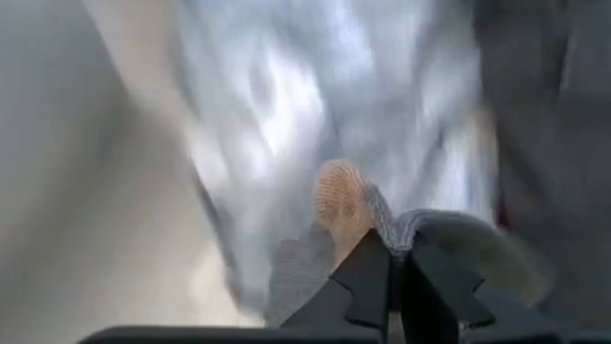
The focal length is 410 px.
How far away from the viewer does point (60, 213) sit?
1.113 feet

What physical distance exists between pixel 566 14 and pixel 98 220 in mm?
357

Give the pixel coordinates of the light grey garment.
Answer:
(313,74)

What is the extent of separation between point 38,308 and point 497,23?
1.215 ft

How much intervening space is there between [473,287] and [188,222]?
29.7 centimetres

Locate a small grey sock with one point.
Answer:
[441,230]

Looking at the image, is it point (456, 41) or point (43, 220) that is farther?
point (43, 220)

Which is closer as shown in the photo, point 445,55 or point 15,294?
point 445,55

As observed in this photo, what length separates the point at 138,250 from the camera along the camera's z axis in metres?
0.329

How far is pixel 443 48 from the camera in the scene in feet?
0.723

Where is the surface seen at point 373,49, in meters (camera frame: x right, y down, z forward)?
(0.037, -0.066, 0.217)

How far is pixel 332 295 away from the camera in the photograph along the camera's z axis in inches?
2.66

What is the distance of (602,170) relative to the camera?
207 millimetres

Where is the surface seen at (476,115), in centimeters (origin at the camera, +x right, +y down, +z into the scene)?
(9.7, -3.2, 22.2)

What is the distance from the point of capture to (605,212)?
0.204 m

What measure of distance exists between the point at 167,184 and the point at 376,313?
31.2 cm

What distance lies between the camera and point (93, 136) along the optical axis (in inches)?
13.96

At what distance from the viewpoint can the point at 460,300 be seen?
63mm
